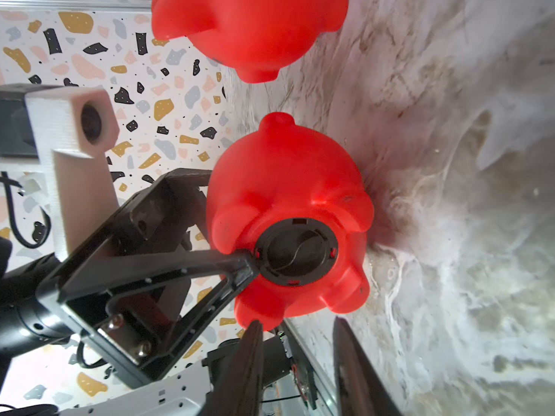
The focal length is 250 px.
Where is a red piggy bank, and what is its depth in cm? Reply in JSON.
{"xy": [254, 13], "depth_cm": 12.7}
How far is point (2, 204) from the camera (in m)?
0.570
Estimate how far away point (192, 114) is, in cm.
70.8
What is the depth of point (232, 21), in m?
0.128
